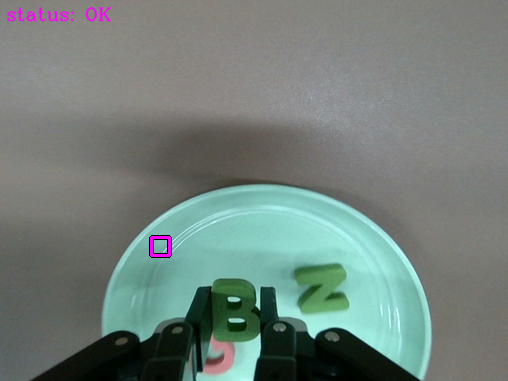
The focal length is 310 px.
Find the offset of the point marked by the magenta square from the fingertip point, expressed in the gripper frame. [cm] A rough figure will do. 5cm left, 2cm up, 3cm forward
